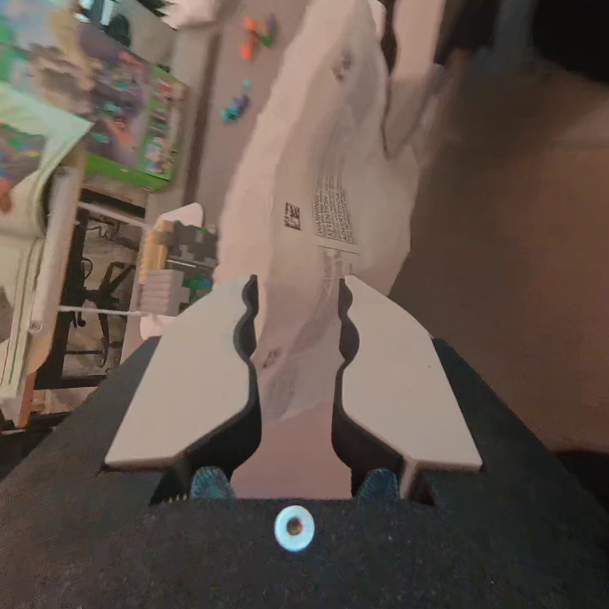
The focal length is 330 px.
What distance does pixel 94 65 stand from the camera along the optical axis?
49.4 centimetres

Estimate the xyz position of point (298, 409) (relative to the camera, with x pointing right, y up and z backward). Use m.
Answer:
(-0.004, -0.062, -0.194)

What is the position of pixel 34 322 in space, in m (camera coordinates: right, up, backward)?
(-0.327, -0.021, -0.391)

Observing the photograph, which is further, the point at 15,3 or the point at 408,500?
the point at 15,3

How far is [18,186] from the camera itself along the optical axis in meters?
0.351

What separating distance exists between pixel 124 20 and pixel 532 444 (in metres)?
2.725

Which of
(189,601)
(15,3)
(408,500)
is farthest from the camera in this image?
(15,3)

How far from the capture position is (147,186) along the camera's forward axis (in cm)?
60.6

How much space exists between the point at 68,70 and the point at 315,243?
57.2 cm

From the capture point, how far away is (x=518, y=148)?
0.227m

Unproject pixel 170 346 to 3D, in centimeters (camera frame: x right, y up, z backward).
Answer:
(-3.6, -1.1, -8.8)

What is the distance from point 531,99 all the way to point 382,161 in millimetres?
119

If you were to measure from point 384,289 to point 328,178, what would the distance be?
77 millimetres

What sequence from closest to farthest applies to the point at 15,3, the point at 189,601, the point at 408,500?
the point at 189,601 → the point at 408,500 → the point at 15,3

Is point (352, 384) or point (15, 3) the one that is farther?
point (15, 3)

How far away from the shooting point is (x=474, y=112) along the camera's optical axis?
250 mm

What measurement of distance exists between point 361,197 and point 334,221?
1.27 inches

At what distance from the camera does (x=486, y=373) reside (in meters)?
0.223

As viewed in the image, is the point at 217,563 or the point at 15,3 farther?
the point at 15,3

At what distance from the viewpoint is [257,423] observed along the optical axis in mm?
77

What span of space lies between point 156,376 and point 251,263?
0.077 m

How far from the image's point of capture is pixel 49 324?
0.408m

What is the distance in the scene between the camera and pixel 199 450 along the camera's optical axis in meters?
0.063
